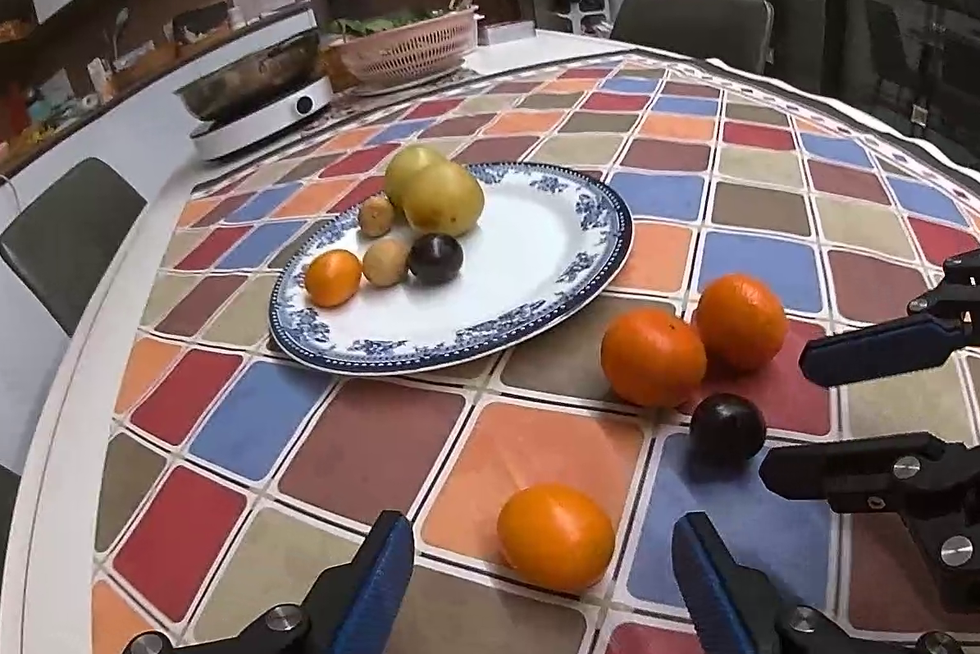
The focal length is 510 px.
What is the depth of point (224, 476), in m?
0.200
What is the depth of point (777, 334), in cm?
18.3
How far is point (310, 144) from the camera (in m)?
0.541
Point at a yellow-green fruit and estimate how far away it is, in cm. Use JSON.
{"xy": [445, 198], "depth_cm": 27.2}
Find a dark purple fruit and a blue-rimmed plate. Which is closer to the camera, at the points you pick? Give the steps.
Dark purple fruit: pixel (435, 258), depth ≈ 25.6 cm
Blue-rimmed plate: pixel (554, 232), depth ≈ 28.7 cm
Comparison: 25.6 < 28.7
Answer: dark purple fruit
